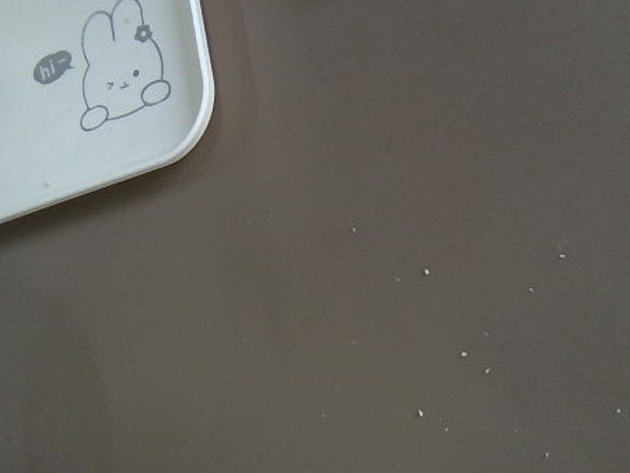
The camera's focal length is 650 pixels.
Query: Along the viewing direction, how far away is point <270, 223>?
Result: 305 mm
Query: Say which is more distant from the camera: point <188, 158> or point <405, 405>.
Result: point <188, 158>
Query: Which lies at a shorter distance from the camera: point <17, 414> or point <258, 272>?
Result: point <258, 272>
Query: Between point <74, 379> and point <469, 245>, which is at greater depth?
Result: point <74, 379>
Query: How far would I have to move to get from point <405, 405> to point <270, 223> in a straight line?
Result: 103 mm
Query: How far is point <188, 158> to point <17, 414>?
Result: 175 mm
